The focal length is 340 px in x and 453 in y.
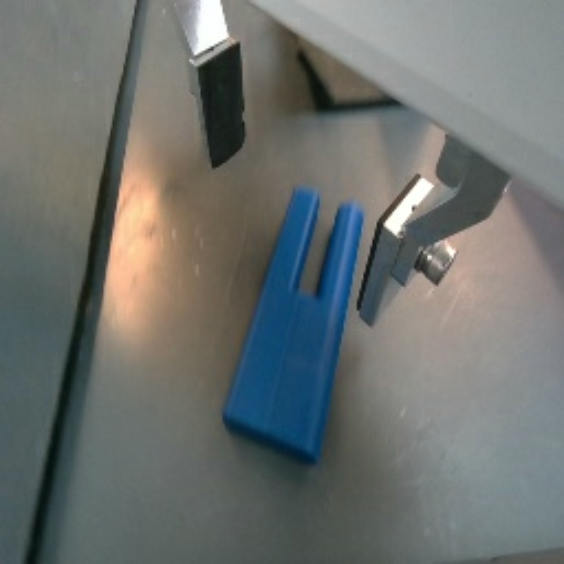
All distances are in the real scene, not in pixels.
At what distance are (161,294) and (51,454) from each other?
6.9cm

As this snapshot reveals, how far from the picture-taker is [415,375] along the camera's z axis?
15.4 cm

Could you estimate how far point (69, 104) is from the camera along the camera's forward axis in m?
0.200

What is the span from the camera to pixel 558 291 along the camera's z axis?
0.569 ft

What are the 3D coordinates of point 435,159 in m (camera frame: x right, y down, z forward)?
(0.102, -0.059, 0.218)

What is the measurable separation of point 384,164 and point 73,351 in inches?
7.47

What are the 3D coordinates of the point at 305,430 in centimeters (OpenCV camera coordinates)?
(1.1, 4.2, 13.0)

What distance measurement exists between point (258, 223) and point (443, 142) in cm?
13.3

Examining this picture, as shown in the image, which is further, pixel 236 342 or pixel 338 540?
pixel 236 342

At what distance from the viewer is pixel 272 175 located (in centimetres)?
21.3

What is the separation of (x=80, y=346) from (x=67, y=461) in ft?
0.131

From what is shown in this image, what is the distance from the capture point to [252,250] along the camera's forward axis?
18.7 centimetres

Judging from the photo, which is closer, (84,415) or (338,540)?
(338,540)

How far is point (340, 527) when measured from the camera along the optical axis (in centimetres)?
12.8

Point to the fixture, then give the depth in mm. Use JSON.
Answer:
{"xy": [340, 91], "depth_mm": 239}

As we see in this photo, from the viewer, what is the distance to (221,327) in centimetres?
16.6

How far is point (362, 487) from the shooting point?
13.4 cm

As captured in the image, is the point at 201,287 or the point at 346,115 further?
the point at 346,115
